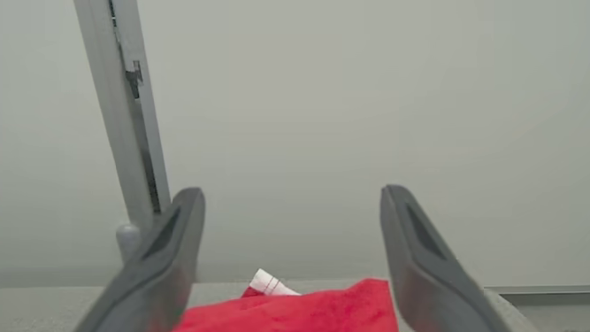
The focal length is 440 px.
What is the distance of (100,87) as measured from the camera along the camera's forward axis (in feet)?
1.871

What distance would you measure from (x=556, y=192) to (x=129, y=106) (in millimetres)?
688

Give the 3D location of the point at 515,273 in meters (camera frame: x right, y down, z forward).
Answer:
(0.413, 0.200, 0.849)

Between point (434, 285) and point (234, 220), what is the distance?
2.176 feet

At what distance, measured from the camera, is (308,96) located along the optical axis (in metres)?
0.600

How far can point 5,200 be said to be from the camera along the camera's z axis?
0.656 metres

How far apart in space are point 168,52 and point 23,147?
0.259 meters

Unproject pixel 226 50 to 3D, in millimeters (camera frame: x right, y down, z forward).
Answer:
(-89, -149, 553)

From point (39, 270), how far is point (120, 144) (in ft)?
0.980

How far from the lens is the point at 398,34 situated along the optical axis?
55.5 cm

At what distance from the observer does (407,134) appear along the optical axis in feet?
2.122

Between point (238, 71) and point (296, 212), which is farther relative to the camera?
point (296, 212)

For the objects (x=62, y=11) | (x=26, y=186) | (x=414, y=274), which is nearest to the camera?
(x=414, y=274)

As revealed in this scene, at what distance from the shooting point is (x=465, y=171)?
0.694 m

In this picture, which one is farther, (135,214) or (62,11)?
(135,214)

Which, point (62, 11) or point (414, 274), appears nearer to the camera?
point (414, 274)

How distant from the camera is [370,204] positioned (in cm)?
72.3

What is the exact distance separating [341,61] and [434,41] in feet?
0.403

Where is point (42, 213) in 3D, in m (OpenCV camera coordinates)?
(-0.393, 0.074, 0.677)

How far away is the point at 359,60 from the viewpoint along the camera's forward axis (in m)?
0.573

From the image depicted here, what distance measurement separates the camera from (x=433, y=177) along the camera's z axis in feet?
2.286

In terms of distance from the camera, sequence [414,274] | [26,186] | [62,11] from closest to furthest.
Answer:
1. [414,274]
2. [62,11]
3. [26,186]

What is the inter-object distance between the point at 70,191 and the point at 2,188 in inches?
3.86
